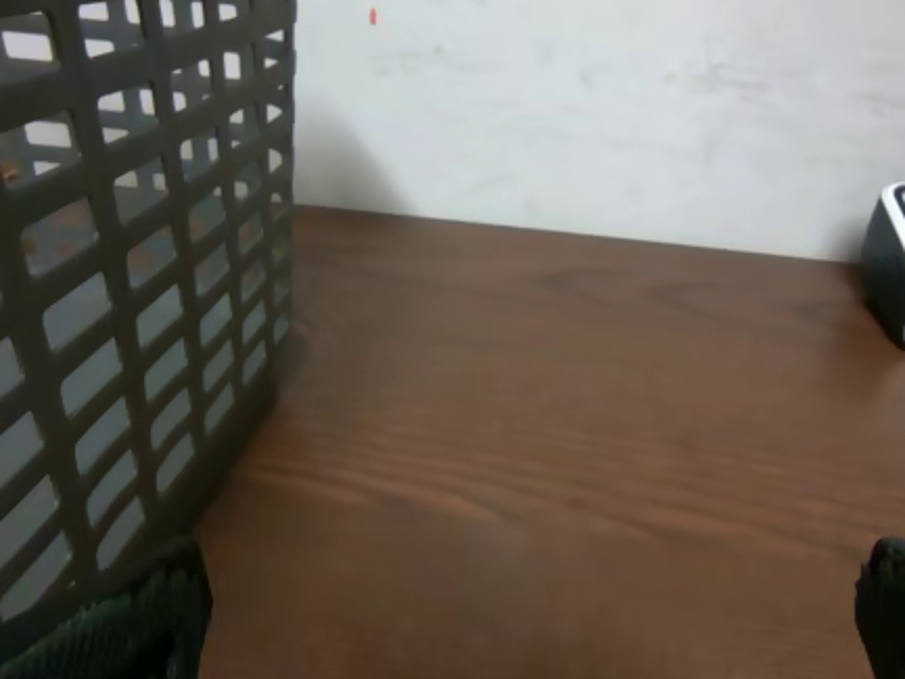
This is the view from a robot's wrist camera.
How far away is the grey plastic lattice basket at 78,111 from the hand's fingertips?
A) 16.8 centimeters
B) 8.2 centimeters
A
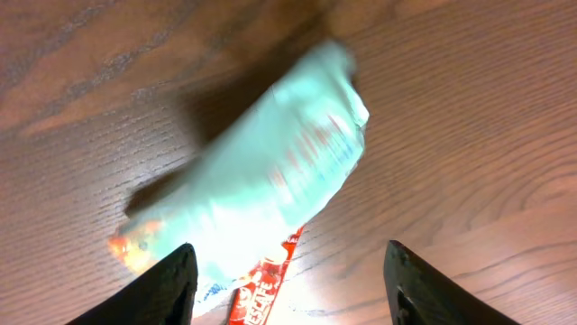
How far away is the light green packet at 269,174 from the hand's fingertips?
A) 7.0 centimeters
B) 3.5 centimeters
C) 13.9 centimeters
A
